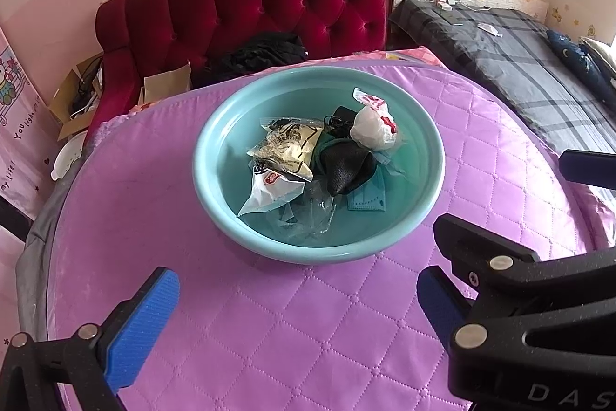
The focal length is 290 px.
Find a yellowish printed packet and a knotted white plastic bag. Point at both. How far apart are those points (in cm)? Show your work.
Yellowish printed packet: pixel (288, 146), depth ≈ 30.0 cm
Knotted white plastic bag: pixel (373, 128), depth ≈ 30.2 cm
Gap in the image plane ≈ 9.5 cm
Depth gap = 30.2 − 30.0 = 0.2 cm
Distance = √(gap in the image plane² + depth gap²) = √(9.5² + 0.2²) = 9.5 cm
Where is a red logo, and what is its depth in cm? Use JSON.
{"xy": [272, 179], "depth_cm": 28.3}
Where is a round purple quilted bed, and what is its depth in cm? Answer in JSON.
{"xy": [254, 353], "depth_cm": 26.4}
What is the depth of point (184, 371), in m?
0.251
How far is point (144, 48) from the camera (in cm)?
95.1
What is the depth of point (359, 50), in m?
1.163
